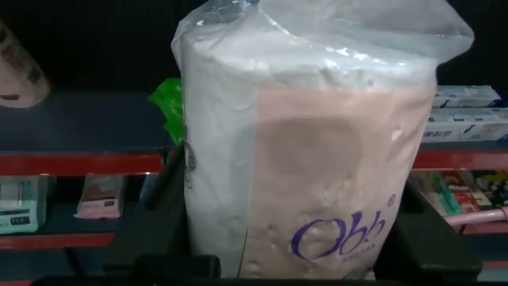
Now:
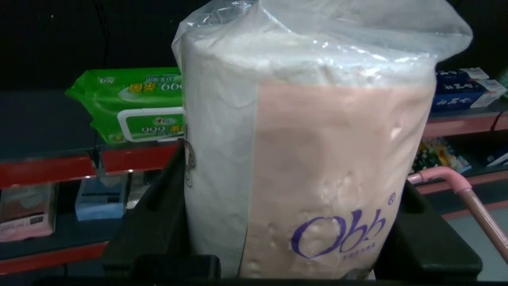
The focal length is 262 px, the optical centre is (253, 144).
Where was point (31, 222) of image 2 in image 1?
[105, 205]
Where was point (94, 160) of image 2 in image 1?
[163, 158]
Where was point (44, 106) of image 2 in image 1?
[128, 106]
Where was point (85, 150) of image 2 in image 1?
[156, 149]
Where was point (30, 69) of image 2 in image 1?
[120, 74]
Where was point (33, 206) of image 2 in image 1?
[108, 191]
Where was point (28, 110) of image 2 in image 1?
[116, 109]
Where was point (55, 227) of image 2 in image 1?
[123, 212]
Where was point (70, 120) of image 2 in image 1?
[147, 120]
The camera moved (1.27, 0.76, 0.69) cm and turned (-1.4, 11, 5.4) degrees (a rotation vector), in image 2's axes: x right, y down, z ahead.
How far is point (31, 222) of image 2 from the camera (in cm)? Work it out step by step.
In image 1: (105, 205)
Lens distortion: small
Without the rotation = (105, 205) rotated by (1.4, -11, -5.4) degrees = (38, 224)
Disparity in x = 38 - 31 = 7 px, too small to triangulate
Depth ~ 64.6 cm
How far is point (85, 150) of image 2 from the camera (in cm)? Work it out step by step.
In image 1: (156, 149)
Lens distortion: small
Without the rotation = (156, 149) rotated by (1.4, -11, -5.4) degrees = (94, 155)
Disparity in x = 94 - 85 = 9 px, too small to triangulate
Depth ~ 38.2 cm
